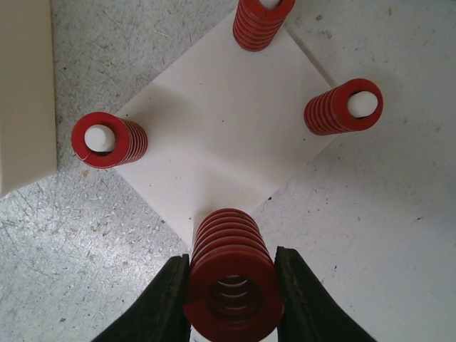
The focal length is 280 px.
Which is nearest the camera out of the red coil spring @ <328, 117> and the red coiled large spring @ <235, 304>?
The red coiled large spring is nearer the lens.
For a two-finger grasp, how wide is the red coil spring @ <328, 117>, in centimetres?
I'd put it at 2.7 cm.
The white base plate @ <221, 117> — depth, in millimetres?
Its depth is about 214 mm.
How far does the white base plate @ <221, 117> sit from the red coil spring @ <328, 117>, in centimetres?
About 8.1 cm, straight-line.
